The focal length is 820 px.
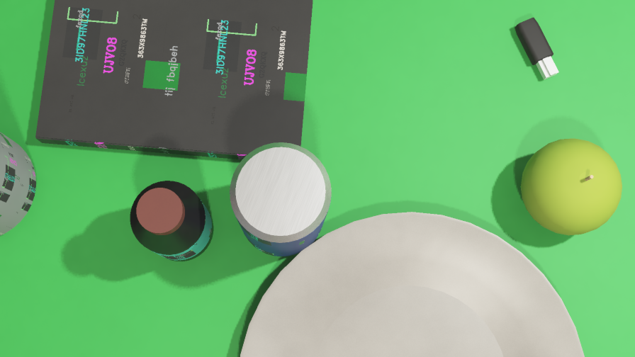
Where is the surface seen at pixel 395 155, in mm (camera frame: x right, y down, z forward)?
(63, -19, 658)

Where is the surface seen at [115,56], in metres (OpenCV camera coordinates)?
(-0.159, -0.097, 0.645)

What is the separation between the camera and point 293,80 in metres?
0.647

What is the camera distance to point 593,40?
0.681m

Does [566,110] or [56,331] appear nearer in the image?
[56,331]

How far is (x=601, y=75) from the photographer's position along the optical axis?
676 millimetres

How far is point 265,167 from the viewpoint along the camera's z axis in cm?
52.9

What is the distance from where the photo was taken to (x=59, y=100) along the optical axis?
638 millimetres

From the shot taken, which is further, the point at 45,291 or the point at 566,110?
the point at 566,110

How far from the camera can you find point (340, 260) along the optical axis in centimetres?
62.7

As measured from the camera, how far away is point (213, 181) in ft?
2.130

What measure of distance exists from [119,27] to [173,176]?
12.7 cm

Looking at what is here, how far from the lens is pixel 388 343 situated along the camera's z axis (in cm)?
62.8

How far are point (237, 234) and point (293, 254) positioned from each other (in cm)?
4.7

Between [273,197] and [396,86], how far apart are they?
191 mm

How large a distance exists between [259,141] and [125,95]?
0.110 metres

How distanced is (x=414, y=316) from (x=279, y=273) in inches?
4.37

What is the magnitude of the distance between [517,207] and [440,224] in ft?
0.234

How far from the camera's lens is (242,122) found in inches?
25.19

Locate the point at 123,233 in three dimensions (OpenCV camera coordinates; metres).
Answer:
(-0.152, 0.043, 0.639)
